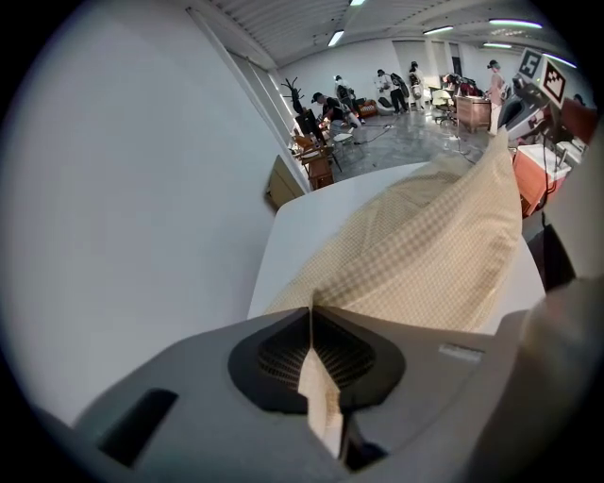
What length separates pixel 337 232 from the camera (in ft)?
1.058

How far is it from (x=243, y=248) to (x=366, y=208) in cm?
41.3

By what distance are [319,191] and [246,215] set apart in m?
0.307

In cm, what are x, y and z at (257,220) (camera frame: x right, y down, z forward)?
(-21.5, -8.4, 60.8)

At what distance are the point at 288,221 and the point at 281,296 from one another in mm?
229

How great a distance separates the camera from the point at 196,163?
0.363 meters

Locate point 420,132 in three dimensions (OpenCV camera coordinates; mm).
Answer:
(2397, -2243, 2086)

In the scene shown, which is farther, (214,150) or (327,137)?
(327,137)

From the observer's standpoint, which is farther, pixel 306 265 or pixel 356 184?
pixel 356 184

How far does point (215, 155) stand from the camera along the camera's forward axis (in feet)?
1.480

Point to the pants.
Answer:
[424, 254]

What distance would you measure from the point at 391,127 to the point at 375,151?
1254mm

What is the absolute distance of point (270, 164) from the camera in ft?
2.995

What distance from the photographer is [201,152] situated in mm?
386

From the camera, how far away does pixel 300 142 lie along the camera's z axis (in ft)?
6.422

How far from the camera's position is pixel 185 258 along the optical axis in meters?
0.277

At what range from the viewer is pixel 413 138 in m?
2.066

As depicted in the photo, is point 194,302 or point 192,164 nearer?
point 194,302
